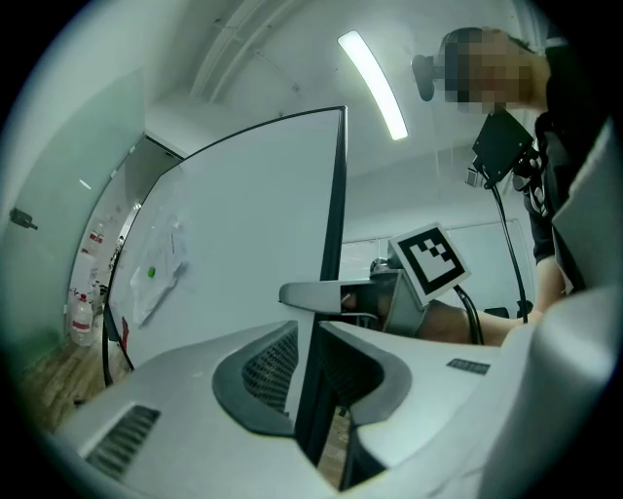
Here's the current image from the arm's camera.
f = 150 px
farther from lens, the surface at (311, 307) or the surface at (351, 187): The surface at (351, 187).
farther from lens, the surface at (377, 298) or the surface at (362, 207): The surface at (362, 207).
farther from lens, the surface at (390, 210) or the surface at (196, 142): The surface at (390, 210).
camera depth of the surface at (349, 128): 1.90 metres.
